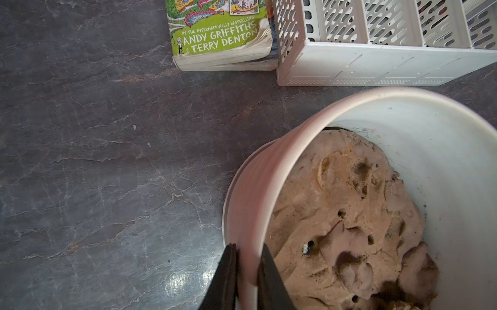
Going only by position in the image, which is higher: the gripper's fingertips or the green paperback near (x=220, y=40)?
In the image, the green paperback near (x=220, y=40) appears higher than the gripper's fingertips.
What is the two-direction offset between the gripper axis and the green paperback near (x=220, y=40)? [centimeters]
Aligning the claw with the green paperback near (x=220, y=40) in the end effector's frame takes 3.3 centimeters to the left and 11.0 centimeters up.
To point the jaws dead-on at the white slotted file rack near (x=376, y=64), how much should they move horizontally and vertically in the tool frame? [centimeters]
You'd move 18.1 centimeters to the right and 8.3 centimeters up.
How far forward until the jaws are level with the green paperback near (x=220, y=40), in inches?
About 8.0 inches along the axis.
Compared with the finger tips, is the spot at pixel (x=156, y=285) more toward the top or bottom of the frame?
The spot at pixel (x=156, y=285) is nearer the bottom of the frame than the finger tips.
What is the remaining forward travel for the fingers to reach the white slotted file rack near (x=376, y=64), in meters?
Around 0.207 meters forward.
